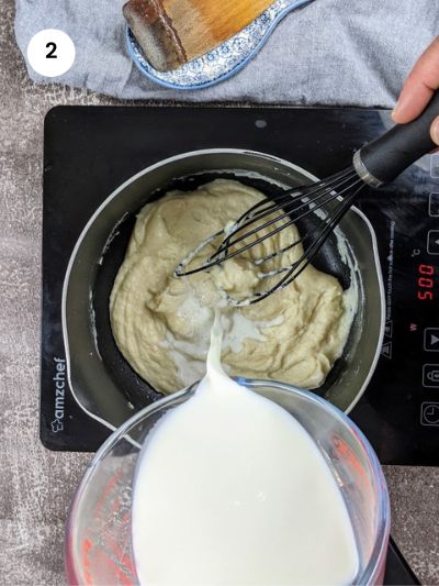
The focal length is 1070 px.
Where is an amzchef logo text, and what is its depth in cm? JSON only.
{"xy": [59, 394], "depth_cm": 77.3}
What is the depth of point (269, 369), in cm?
76.9
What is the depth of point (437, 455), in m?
0.761
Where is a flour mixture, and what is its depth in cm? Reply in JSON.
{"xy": [191, 302], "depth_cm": 76.6}
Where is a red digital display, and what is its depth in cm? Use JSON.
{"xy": [426, 282], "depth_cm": 75.0}
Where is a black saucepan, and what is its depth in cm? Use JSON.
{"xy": [109, 253], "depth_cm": 78.3}
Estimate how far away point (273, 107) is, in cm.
75.8
